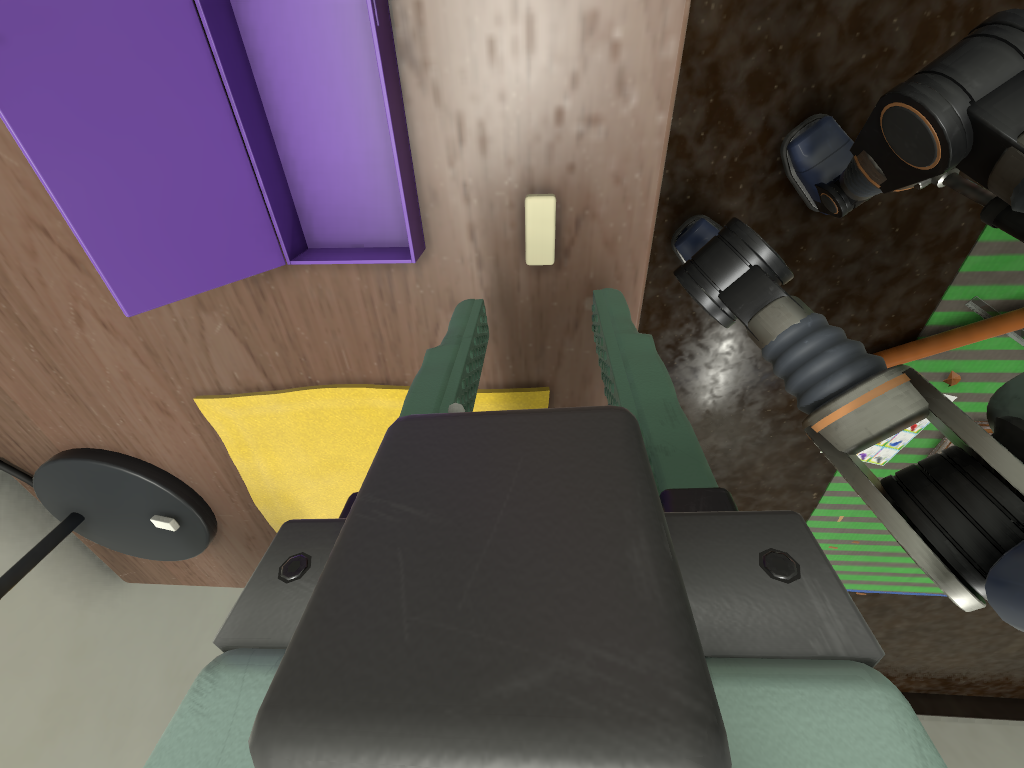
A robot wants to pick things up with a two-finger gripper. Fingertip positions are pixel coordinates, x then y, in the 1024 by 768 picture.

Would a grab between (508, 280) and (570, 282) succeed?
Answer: No

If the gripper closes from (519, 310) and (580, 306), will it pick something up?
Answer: No

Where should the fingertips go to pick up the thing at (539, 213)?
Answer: [[506, 228], [573, 227]]

